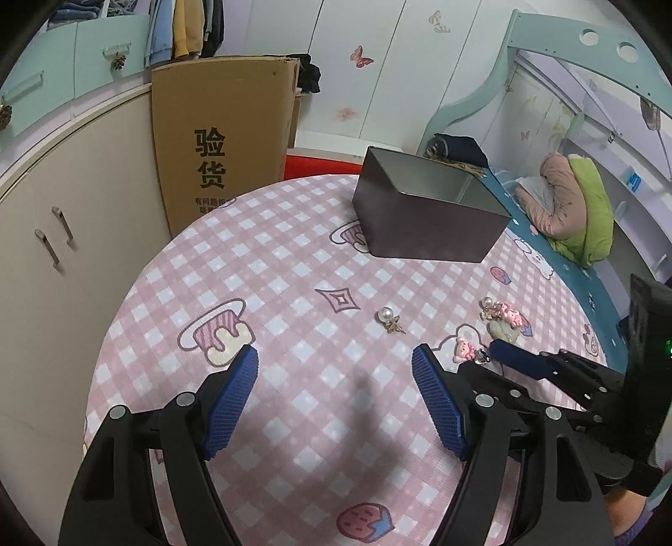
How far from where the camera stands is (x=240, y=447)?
0.114m

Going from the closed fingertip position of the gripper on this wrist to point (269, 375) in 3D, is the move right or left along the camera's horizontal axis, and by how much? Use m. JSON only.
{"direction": "left", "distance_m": 0.041}

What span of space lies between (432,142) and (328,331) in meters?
1.515

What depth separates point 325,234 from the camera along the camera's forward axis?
23.9cm

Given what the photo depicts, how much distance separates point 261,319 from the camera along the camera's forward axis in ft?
0.555

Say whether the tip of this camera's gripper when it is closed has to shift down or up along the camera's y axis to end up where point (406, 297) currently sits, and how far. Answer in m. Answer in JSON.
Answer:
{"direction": "up", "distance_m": 0.022}

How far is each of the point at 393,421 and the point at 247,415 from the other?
0.087m

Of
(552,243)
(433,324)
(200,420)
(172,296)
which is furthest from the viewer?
(552,243)

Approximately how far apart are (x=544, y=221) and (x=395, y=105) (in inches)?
42.14

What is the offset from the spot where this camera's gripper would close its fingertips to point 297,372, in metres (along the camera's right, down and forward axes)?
(-0.025, 0.021, 0.021)

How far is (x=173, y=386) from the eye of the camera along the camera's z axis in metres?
0.124

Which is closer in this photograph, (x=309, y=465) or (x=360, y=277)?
(x=309, y=465)

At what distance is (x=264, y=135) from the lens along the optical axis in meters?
0.678

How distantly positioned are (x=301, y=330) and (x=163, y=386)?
0.328ft

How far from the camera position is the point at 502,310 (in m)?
0.207

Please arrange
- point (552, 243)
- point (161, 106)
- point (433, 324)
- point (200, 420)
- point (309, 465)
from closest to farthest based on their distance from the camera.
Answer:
point (200, 420), point (309, 465), point (433, 324), point (161, 106), point (552, 243)

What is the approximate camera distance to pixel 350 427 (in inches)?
5.33

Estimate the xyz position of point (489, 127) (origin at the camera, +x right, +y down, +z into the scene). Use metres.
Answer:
(0.996, -1.007, 1.264)

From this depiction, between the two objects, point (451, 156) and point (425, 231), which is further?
point (451, 156)

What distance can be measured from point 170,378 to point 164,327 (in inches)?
1.46

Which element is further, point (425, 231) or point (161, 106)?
point (161, 106)

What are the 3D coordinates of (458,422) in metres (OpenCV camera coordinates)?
(0.037, 0.044, 0.066)

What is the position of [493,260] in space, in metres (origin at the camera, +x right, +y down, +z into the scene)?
(0.191, -0.026, 0.278)

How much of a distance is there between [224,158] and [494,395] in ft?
2.887

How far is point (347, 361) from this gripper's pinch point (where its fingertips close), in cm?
3.7

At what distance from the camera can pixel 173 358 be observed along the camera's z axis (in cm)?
13.5

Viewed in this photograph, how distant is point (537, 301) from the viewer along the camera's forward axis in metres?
0.251
